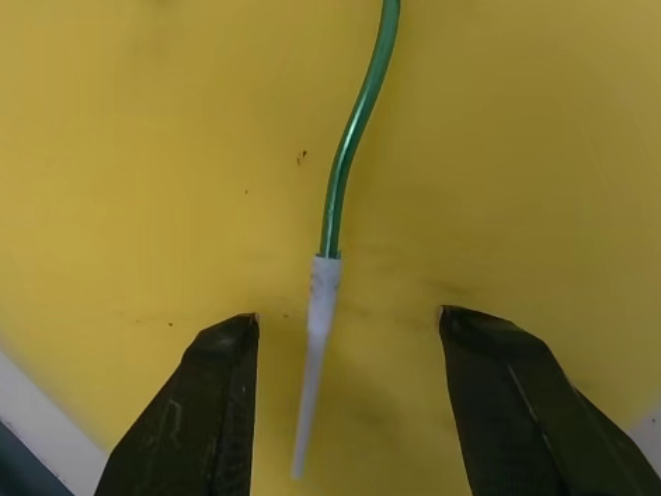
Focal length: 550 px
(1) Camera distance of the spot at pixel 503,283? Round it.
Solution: Estimated at 10 centimeters.
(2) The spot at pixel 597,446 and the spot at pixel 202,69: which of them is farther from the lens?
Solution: I'd go with the spot at pixel 202,69.
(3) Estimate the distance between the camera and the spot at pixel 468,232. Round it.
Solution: Roughly 10 centimeters.
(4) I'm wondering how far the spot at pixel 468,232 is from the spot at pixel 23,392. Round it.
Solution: About 11 centimeters apart.
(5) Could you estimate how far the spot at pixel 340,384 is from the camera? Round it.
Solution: 11 centimeters, roughly.
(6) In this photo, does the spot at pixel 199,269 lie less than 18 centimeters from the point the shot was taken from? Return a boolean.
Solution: true
